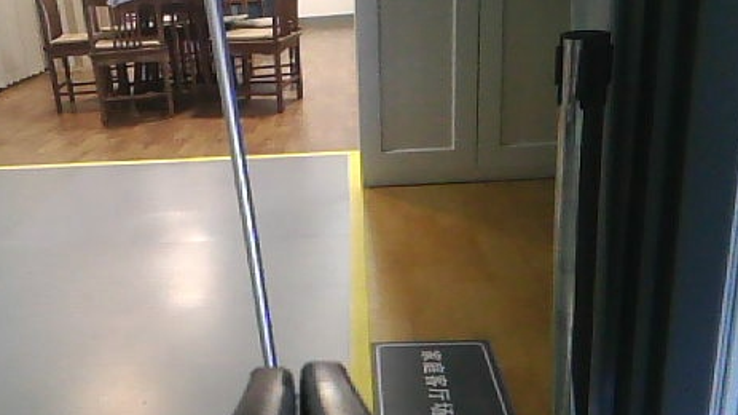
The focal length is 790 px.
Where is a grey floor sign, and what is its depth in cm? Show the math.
Pixel: (442, 396)
Edge pixels: (378, 393), (504, 393)
Span in the image = 504 - 378 = 126 px
Physical span ≈ 28.9 cm
Depth = focal length · physical span / span in the image = 790 · 28.9 / 126 = 181.2 cm
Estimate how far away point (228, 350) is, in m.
2.120
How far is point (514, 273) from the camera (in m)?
2.474
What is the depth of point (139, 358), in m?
2.119
